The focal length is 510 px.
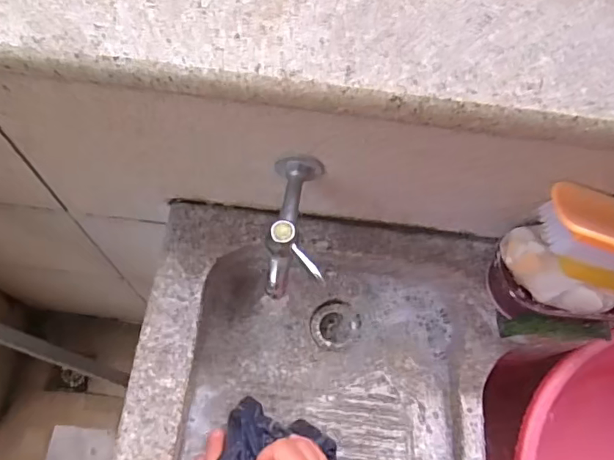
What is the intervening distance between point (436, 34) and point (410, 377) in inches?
15.65

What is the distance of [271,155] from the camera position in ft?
1.66

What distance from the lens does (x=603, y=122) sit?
15.40 inches

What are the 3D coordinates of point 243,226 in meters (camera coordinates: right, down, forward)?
(-0.076, -0.004, 0.604)

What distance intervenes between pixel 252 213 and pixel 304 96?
0.25 meters

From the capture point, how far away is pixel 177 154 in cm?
53.1

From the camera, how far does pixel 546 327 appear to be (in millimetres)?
569

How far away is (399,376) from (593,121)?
0.36 metres

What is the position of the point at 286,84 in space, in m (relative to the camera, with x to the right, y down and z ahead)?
(-0.016, -0.110, 0.384)

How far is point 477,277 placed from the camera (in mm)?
595

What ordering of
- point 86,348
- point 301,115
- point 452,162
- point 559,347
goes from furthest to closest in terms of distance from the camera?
point 86,348 > point 559,347 > point 452,162 > point 301,115

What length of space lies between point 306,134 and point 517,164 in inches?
7.99

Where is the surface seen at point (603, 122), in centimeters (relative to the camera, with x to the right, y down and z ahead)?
(22.4, -8.1, 39.1)

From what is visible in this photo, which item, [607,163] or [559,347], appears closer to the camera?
[607,163]

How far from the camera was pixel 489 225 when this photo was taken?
0.59 m

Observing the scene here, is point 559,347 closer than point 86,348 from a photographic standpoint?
Yes

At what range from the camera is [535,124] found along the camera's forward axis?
1.294 feet

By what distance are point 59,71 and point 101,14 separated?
0.06 meters

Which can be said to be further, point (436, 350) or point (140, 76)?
point (436, 350)

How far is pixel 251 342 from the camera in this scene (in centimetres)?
62.9

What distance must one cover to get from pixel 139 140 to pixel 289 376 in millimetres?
324

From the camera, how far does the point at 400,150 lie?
46.9cm

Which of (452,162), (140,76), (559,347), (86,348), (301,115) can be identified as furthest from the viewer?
(86,348)
